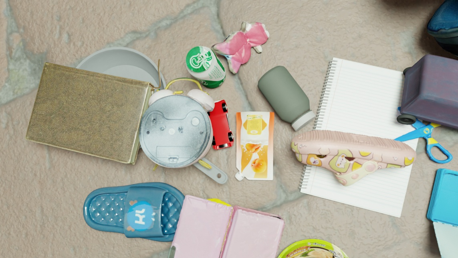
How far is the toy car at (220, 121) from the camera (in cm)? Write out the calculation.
Opposite edges: (215, 102), (225, 148)
True size across the line of sight ~ 8.5 cm
Apparent size = sqrt((225 - 215)**2 + (148 - 102)**2) = 47 px
Focal length ~ 370 px
Distance from the camera = focal length * true size / apparent size = 370 * 8.5 / 47 = 66.9 cm
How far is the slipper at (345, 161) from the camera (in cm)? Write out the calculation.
Opposite edges: (291, 147), (412, 163)
True size across the line of sight ~ 19.9 cm
Apparent size = sqrt((412 - 291)**2 + (163 - 147)**2) = 122 px
Distance from the camera = focal length * true size / apparent size = 370 * 19.9 / 122 = 60.4 cm
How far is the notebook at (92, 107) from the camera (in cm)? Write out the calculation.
Opposite edges: (34, 99), (140, 124)
True size across the line of sight ~ 19.1 cm
Apparent size = sqrt((140 - 34)**2 + (124 - 99)**2) = 109 px
Distance from the camera = focal length * true size / apparent size = 370 * 19.1 / 109 = 64.8 cm
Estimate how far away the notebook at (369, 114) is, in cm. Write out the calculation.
Opposite edges: (381, 67), (349, 205)
True size across the line of sight ~ 24.7 cm
Apparent size = sqrt((381 - 349)**2 + (205 - 67)**2) = 142 px
Distance from the camera = focal length * true size / apparent size = 370 * 24.7 / 142 = 64.4 cm
